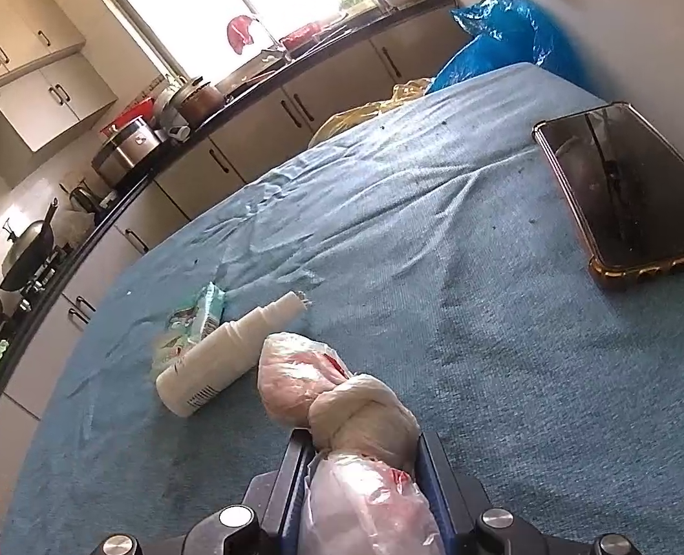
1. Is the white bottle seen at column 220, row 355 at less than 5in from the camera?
No
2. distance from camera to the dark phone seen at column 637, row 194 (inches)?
6.1in
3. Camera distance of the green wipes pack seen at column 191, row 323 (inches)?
10.6in
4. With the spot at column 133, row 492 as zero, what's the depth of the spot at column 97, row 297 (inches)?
39.1in
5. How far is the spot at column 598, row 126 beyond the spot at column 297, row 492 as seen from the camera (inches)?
4.9in
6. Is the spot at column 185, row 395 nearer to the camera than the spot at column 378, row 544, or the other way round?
The spot at column 378, row 544
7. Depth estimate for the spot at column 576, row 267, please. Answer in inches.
6.1in
